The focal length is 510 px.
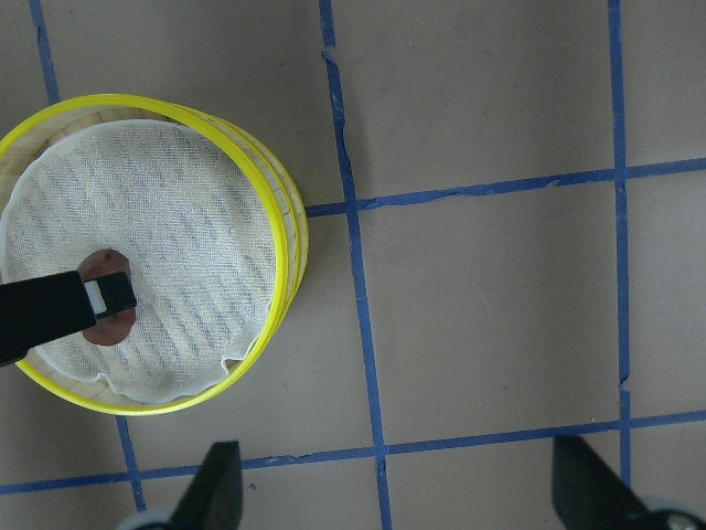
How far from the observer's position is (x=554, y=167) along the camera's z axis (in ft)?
1.458

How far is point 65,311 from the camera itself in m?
0.234

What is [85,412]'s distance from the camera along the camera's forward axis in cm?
49.2

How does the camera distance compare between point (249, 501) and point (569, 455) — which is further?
point (249, 501)

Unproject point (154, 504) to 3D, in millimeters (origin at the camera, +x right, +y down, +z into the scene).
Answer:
(-205, 243, 510)

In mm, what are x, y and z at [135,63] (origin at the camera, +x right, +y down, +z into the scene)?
(-191, -168, 432)

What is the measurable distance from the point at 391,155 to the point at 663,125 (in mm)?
235

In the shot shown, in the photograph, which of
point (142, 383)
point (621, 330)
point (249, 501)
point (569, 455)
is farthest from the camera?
point (249, 501)

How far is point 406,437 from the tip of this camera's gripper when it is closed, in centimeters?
35.4

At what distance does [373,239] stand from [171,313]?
0.181m

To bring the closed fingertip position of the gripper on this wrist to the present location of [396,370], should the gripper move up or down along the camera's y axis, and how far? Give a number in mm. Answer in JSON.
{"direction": "down", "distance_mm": 43}

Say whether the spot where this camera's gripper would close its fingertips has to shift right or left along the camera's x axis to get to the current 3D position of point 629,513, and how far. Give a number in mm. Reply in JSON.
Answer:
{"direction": "right", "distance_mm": 47}

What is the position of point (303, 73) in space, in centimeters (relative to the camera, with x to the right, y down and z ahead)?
(-4.7, -15.9, 43.2)

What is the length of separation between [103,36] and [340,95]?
0.675ft

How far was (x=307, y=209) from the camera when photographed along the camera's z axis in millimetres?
454

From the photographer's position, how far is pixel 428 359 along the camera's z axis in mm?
479

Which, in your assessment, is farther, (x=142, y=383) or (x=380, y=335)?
(x=380, y=335)

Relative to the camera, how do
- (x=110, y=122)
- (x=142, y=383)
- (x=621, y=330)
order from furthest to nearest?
(x=621, y=330) > (x=142, y=383) > (x=110, y=122)

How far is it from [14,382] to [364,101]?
0.424 m

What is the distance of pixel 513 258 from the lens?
46.0 centimetres

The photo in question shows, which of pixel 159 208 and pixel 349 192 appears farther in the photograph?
pixel 349 192

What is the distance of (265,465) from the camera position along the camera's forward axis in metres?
0.502

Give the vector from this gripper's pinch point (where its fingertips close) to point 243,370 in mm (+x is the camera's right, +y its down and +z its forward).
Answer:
(-92, 16, 197)

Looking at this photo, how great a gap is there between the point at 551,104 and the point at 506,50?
0.059 metres

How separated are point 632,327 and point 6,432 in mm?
610

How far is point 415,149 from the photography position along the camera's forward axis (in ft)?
1.454

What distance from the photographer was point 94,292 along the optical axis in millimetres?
270
